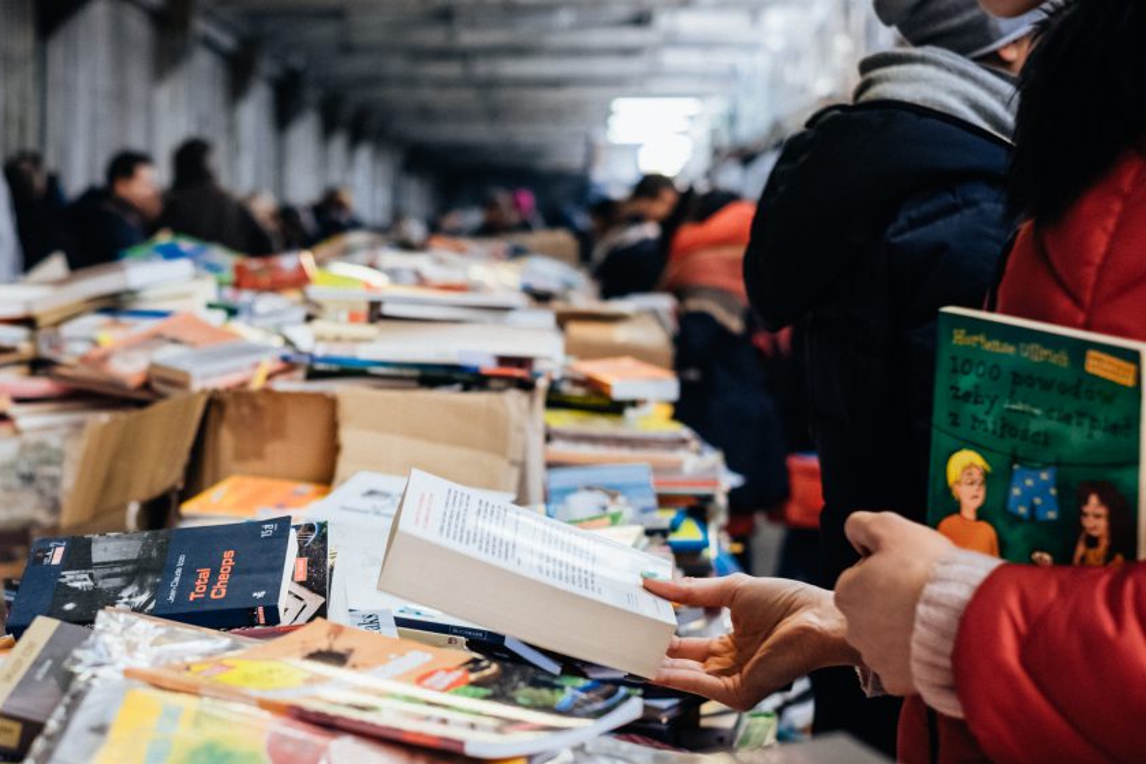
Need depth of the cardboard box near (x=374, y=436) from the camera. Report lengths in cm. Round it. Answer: About 187 centimeters
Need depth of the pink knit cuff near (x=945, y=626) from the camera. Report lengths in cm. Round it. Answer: About 99 centimeters
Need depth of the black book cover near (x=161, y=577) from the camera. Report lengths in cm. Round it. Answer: About 128 centimeters
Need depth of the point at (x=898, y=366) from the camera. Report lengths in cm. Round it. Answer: About 154 centimeters
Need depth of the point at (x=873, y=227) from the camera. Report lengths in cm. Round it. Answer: About 154 centimeters
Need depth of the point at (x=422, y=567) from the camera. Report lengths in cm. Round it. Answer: About 117 centimeters
